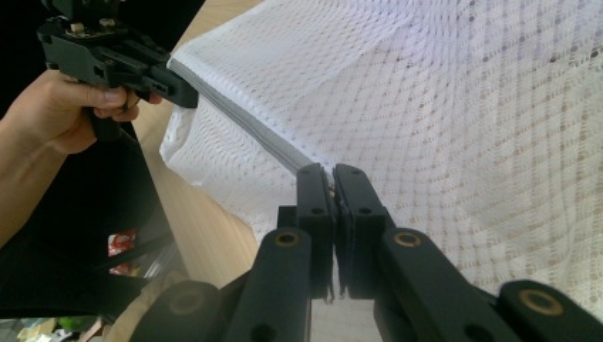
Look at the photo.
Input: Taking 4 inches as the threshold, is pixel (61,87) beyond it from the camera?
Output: Yep.
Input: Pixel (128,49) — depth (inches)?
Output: 9.0 inches.
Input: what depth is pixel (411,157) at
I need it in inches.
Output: 6.5 inches.
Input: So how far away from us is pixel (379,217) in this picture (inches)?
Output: 3.0 inches.
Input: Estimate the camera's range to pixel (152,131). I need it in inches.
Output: 16.1 inches.
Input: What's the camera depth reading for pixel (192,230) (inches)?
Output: 10.8 inches.
